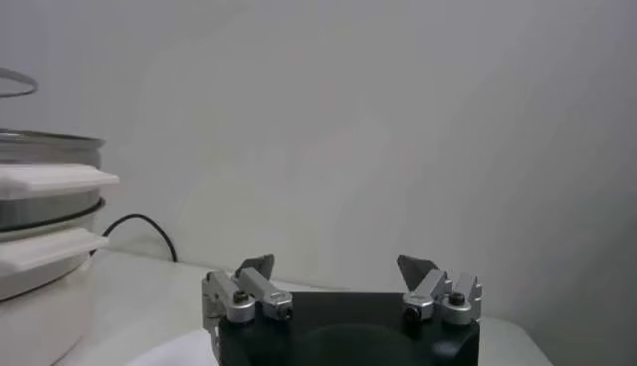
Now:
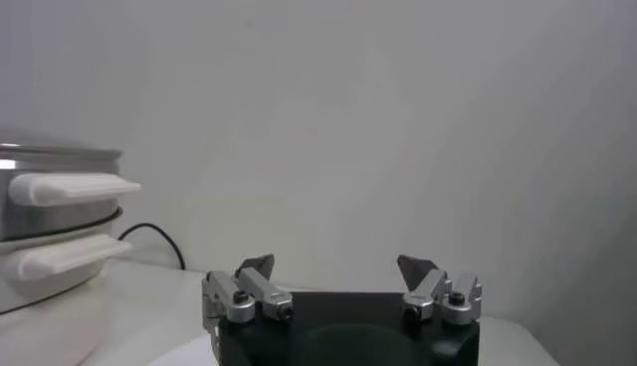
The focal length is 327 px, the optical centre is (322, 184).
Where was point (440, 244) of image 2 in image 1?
[438, 241]
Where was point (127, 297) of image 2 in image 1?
[115, 290]
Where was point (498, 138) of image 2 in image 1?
[501, 133]
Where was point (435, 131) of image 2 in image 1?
[435, 124]
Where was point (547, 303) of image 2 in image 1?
[547, 304]
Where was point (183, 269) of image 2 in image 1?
[175, 261]
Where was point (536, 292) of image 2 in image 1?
[536, 293]
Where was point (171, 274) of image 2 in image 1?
[162, 267]
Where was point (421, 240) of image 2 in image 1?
[418, 236]
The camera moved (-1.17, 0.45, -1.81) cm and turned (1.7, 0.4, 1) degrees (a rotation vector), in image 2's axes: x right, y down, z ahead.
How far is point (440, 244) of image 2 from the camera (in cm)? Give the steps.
Match in image 1: (438, 241)
Lens distortion: small
With the camera's turn undone = (438, 241) rotated by (-1.7, -0.4, -1) degrees = (437, 249)
Parallax in y = 249 - 244 = 5 px, too small to triangulate
Depth ≈ 53.2 cm
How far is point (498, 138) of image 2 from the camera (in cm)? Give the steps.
Match in image 1: (501, 133)
Lens distortion: small
With the camera's turn undone = (501, 133) rotated by (-1.7, -0.4, -1) degrees = (496, 140)
Parallax in x = 496 - 498 = -2 px, too small to triangulate
Depth ≈ 50.1 cm
